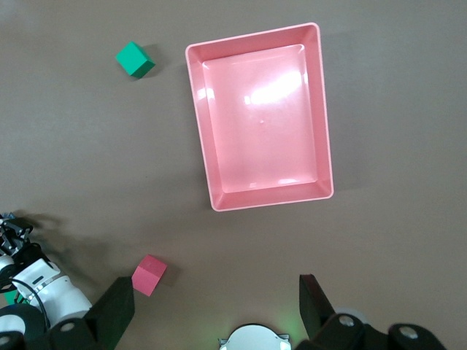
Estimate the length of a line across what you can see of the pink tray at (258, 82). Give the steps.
True size ~ 32.6 cm
Edge pixels: (251, 34), (271, 204)
Apparent size = sqrt((271 - 251)**2 + (204 - 34)**2) = 171 px
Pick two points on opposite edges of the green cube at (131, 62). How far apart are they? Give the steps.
True size ~ 5.4 cm
Edge pixels: (124, 69), (144, 52)
Apparent size = sqrt((144 - 124)**2 + (69 - 52)**2) = 26 px
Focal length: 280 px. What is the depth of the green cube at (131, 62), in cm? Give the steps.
Distance = focal length * true size / apparent size = 280 * 5.4 / 26 = 58.2 cm
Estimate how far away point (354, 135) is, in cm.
61.4
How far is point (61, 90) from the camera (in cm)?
64.6
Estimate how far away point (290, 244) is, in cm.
67.9
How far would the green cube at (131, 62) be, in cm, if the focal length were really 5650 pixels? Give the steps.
Distance = focal length * true size / apparent size = 5650 * 5.4 / 26 = 1173.5 cm
